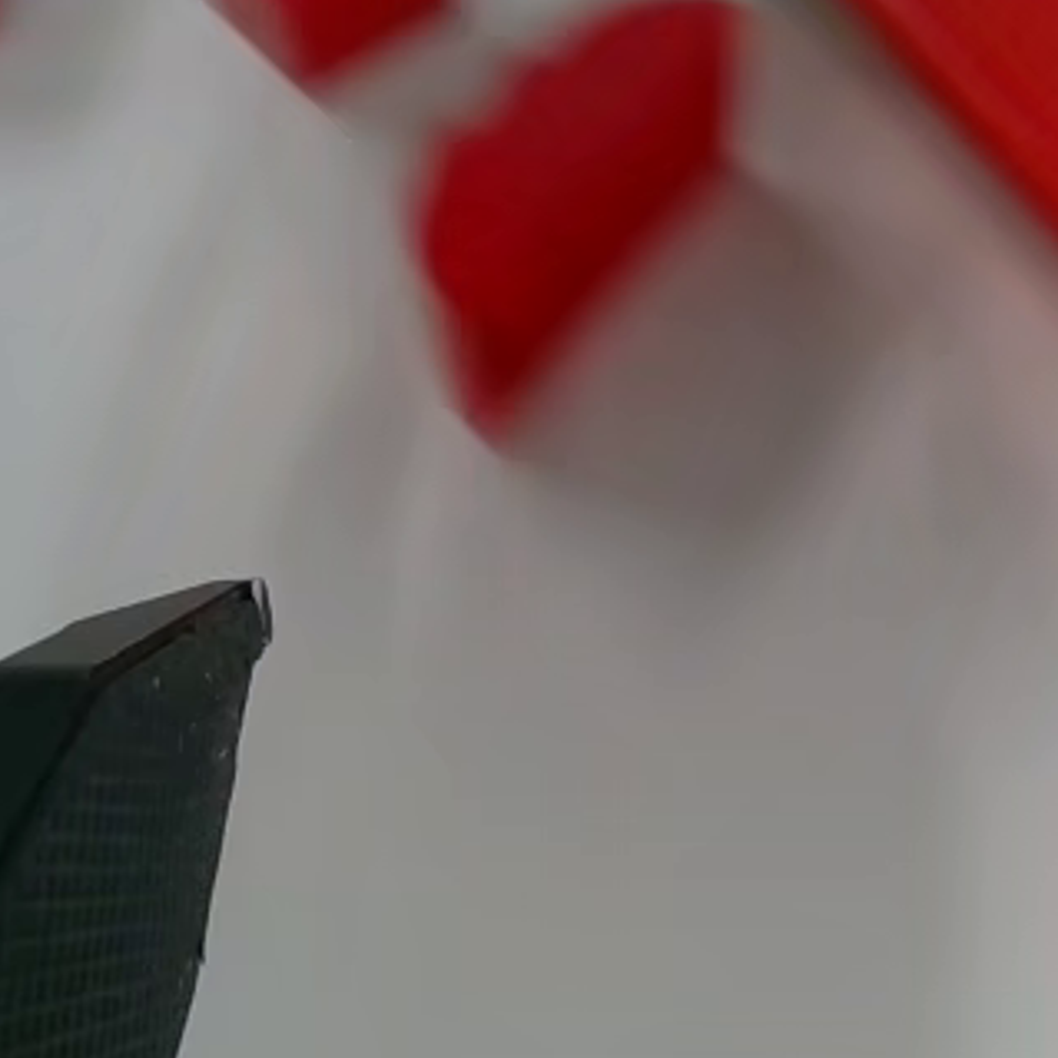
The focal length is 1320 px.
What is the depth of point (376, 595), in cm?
17.7
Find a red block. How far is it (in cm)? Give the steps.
Location: (552, 197)
Edge pixels: (438, 327), (711, 2)
Size in the image = √((711 − 438)² + (327 − 2)²) = 424 px
Physical size ≈ 5.8 cm
Depth = focal length × physical size / size in the image = 1320 × 5.8 / 424 = 18.1 cm
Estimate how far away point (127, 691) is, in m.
0.08
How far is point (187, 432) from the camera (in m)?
0.19
